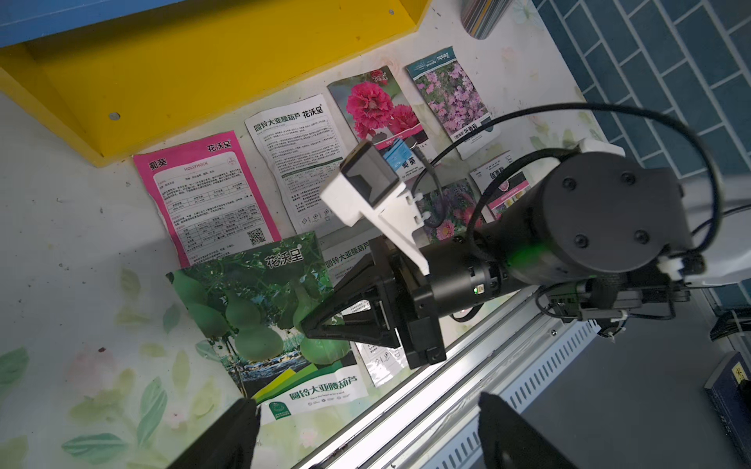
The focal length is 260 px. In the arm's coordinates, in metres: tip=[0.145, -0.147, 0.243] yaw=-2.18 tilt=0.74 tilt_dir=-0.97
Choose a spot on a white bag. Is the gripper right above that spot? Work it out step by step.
White bag: at (300, 158)
Spot straight below the gripper: (305, 339)
Offset right in the picture ≈ -0.018 m
Offset up in the picture ≈ 0.215 m
Picture right, in the arm's axes = (cos(yaw), sin(yaw)) = (cos(-2.18), sin(-2.18)) = (-0.572, -0.820)
Picture up, in the arm's axes = (-sin(yaw), cos(yaw)) = (0.820, -0.572)
Move = offset right × picture right + offset up × picture up = -0.018 × (-0.572, -0.820) + 0.215 × (0.820, -0.572) = (0.187, -0.108) m
New position = tip + move = (0.145, -0.147) + (0.187, -0.108) = (0.332, -0.255) m
Distance to move = √(0.187² + (-0.108)²) = 0.216 m
Lined up (within 0.02 m)? 0.216 ≥ 0.02, so no
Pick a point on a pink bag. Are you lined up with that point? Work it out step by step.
Pink bag: at (207, 195)
Spot straight below the gripper: (305, 339)
Offset right in the picture ≈ -0.120 m
Offset up in the picture ≈ 0.154 m
Picture right, in the arm's axes = (cos(yaw), sin(yaw)) = (cos(-2.18), sin(-2.18)) = (-0.572, -0.820)
Picture up, in the arm's axes = (-sin(yaw), cos(yaw)) = (0.820, -0.572)
Move = offset right × picture right + offset up × picture up = -0.120 × (-0.572, -0.820) + 0.154 × (0.820, -0.572) = (0.195, 0.010) m
New position = tip + move = (0.145, -0.147) + (0.195, 0.010) = (0.340, -0.137) m
Distance to move = √(0.195² + 0.010²) = 0.195 m
Lined up (within 0.02 m)? 0.195 ≥ 0.02, so no
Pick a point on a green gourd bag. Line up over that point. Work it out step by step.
Green gourd bag: at (260, 308)
Spot straight below the gripper: (305, 339)
Offset right in the picture ≈ -0.045 m
Offset up in the picture ≈ 0.031 m
Picture right, in the arm's axes = (cos(yaw), sin(yaw)) = (cos(-2.18), sin(-2.18)) = (-0.572, -0.820)
Picture up, in the arm's axes = (-sin(yaw), cos(yaw)) = (0.820, -0.572)
Move = offset right × picture right + offset up × picture up = -0.045 × (-0.572, -0.820) + 0.031 × (0.820, -0.572) = (0.051, 0.019) m
New position = tip + move = (0.145, -0.147) + (0.051, 0.019) = (0.196, -0.128) m
Distance to move = √(0.051² + 0.019²) = 0.054 m
Lined up before the move (within 0.02 m)? 0.054 ≥ 0.02, so no
